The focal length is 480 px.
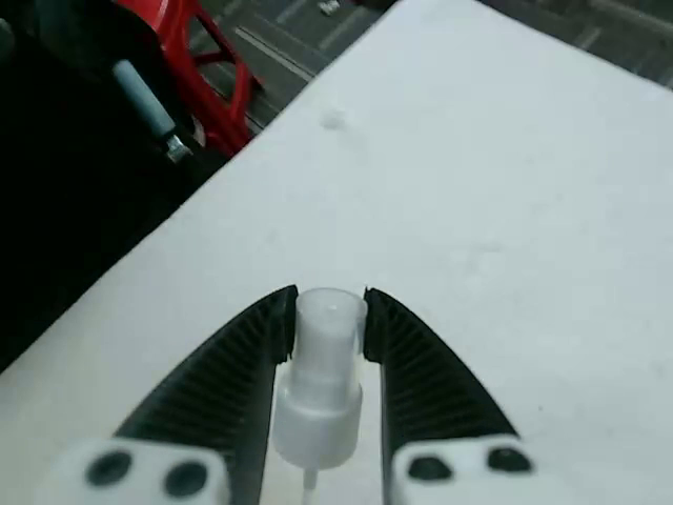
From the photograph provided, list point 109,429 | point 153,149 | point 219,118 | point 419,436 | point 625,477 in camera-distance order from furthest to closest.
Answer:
point 219,118
point 153,149
point 109,429
point 625,477
point 419,436

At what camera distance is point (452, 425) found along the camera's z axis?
91 mm

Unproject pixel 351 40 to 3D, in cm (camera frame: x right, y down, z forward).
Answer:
(6.6, -64.8, 150.6)

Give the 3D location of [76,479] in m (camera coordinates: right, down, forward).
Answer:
(-0.039, 0.035, 0.072)

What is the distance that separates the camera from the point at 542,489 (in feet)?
0.242

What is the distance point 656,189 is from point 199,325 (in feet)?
1.207

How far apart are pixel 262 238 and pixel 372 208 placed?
10.2 centimetres

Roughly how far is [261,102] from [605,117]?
1285 millimetres

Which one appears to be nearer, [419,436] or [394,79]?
[419,436]

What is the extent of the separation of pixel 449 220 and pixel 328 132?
14.7 centimetres

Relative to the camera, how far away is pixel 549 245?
0.349 metres

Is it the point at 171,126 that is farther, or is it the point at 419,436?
the point at 171,126

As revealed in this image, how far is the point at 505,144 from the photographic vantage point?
1.273 ft

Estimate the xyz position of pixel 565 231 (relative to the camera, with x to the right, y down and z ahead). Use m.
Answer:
(0.171, -0.011, 0.349)

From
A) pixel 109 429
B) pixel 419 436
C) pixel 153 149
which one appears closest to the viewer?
pixel 419 436

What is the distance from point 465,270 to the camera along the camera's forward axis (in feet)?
1.180

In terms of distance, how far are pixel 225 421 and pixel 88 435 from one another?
0.383 meters

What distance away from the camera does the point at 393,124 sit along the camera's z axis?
1.405 ft

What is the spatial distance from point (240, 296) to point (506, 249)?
218 millimetres

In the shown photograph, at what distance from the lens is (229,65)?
1555mm

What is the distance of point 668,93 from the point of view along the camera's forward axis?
0.365m

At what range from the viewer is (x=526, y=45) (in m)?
0.418
